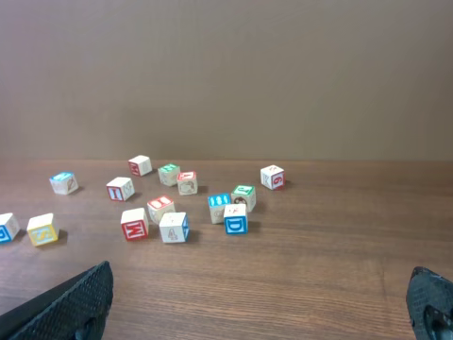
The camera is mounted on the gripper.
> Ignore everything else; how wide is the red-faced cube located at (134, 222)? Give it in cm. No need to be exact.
approximately 3 cm
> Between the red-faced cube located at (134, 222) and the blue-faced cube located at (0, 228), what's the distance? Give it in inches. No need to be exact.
approximately 8 in
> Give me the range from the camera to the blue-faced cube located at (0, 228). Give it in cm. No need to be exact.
approximately 43 cm
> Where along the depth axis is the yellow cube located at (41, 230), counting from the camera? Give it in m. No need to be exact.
approximately 0.42 m
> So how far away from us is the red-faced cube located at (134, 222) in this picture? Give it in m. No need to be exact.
approximately 0.41 m
